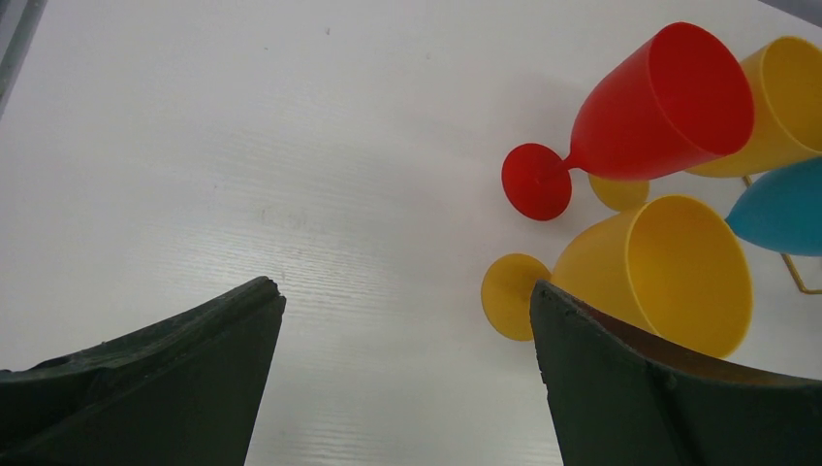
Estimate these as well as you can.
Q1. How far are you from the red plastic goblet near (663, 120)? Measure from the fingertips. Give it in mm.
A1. It's 177 mm.

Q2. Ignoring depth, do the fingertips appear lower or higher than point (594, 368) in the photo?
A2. The fingertips are higher in the photo.

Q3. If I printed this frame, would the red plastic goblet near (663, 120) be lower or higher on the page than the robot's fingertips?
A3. In the frame, the red plastic goblet near (663, 120) appears higher than the robot's fingertips.

